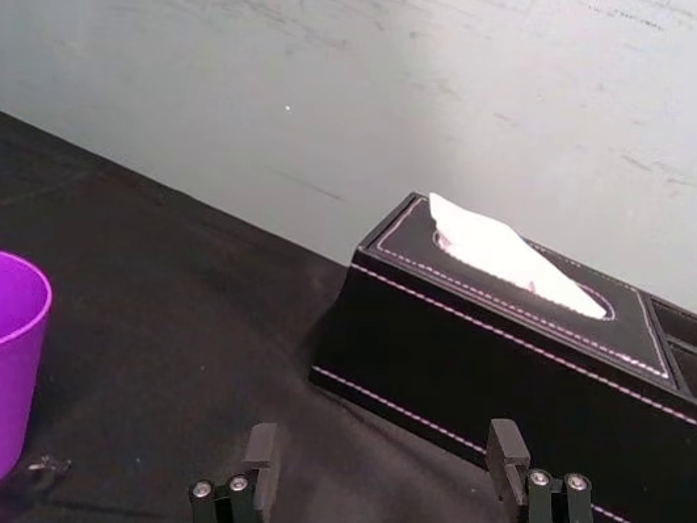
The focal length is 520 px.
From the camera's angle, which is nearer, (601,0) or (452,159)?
(601,0)

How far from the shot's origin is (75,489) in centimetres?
21.0

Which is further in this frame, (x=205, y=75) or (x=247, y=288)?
(x=205, y=75)

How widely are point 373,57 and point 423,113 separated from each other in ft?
0.298

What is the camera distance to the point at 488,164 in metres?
0.630

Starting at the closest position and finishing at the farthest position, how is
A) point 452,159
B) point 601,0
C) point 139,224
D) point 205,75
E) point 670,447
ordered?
point 670,447 < point 139,224 < point 601,0 < point 452,159 < point 205,75

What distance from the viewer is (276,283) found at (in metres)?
0.393

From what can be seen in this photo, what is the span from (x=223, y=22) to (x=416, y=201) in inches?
18.56

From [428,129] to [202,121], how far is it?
0.325 meters

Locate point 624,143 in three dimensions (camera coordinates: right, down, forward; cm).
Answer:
(30.5, -13.0, 57.2)

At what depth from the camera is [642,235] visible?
599 millimetres

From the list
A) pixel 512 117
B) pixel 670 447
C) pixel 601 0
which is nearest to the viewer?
pixel 670 447

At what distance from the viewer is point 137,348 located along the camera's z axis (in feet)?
0.954

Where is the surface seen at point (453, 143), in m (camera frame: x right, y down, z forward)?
(0.128, -0.143, 0.636)

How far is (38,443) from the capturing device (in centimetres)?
22.3

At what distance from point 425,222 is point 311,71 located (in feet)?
1.348

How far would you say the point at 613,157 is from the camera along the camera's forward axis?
0.580 m

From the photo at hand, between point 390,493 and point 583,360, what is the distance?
0.380ft

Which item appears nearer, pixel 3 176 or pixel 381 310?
pixel 381 310

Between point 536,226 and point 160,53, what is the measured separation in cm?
56.0

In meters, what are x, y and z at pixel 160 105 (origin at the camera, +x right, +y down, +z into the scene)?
(-0.273, -0.226, 0.759)

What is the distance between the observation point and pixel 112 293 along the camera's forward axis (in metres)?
0.326

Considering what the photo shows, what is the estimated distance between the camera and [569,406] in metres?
0.259
